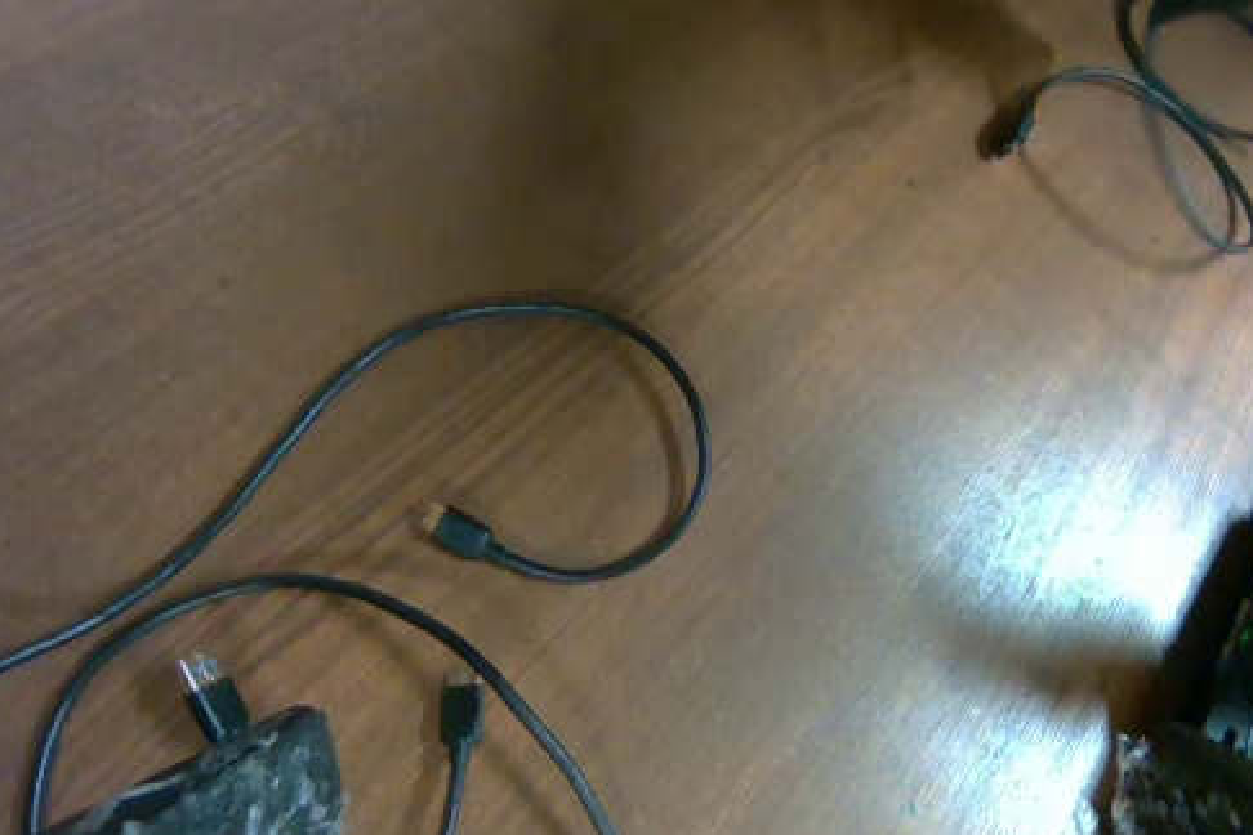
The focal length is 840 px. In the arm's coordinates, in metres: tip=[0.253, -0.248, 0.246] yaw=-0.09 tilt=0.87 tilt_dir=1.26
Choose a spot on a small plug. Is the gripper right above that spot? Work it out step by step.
Small plug: pixel (217, 704)
Going straight down, the gripper lands at: (584, 791)
Error right in the picture ~ -0.131 m
Error up in the picture ~ 0.026 m
Picture right, in the arm's axes = (cos(yaw), sin(yaw)) = (cos(-0.09), sin(-0.09)) = (0.996, -0.090)
Picture up, in the arm's axes = (-sin(yaw), cos(yaw)) = (0.090, 0.996)
Move = error right * picture right + error up * picture up = -0.131 * (0.996, -0.090) + 0.026 * (0.090, 0.996) = (-0.128, 0.038) m
Goal = tip + move = (0.253, -0.248) + (-0.128, 0.038) = (0.125, -0.210) m
Distance to move = sqrt((-0.128)**2 + 0.038**2) = 0.134 m
Lined up (within 0.02 m)? 0.134 >= 0.02, so no
